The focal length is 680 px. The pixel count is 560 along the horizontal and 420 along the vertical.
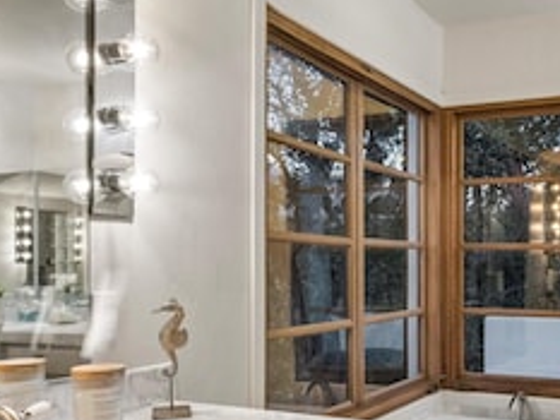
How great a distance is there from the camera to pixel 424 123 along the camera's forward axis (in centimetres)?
353

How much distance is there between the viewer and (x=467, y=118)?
3555 mm

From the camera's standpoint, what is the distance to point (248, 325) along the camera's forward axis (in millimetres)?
2149

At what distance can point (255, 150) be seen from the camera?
224cm

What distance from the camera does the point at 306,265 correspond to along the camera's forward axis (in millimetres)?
2620

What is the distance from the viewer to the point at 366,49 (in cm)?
290

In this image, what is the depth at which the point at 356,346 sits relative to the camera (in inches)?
110

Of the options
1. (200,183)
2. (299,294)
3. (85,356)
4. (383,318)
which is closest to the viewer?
(85,356)

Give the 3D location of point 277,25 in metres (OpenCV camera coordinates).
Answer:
(0.02, -0.59, 2.42)

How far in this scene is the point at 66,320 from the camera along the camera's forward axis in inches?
67.0

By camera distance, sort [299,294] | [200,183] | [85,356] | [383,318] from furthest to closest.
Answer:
[383,318]
[299,294]
[200,183]
[85,356]

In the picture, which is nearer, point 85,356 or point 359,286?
point 85,356

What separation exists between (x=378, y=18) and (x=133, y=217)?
5.31 feet

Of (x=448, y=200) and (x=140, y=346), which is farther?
(x=448, y=200)

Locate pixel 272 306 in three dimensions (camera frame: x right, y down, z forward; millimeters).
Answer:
(-15, 337, 2414)

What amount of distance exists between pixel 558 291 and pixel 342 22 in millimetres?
1625

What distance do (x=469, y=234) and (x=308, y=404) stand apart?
4.63 ft

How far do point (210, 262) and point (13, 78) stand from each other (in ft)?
2.18

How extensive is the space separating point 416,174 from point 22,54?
2.11 meters

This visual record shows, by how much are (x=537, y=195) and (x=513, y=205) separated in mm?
134

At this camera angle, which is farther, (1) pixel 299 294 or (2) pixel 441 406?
(2) pixel 441 406

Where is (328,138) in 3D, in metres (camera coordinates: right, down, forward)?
(0.21, -0.28, 2.82)

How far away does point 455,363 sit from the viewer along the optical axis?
3.38m
